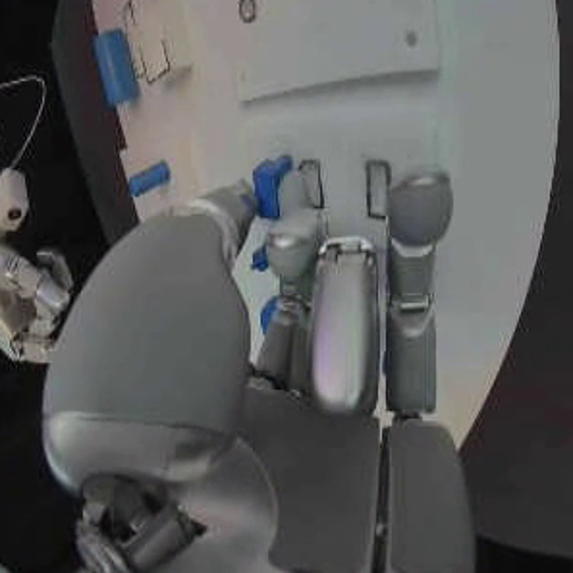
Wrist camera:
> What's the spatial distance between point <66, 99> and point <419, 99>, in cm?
58.5 cm.
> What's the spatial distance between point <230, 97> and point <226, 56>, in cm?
2.1 cm.
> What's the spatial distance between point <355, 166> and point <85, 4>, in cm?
38.0 cm.
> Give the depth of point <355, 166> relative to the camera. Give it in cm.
11.9 cm.
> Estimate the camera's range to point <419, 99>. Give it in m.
0.093 m.
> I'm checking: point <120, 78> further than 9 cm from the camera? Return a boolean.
True
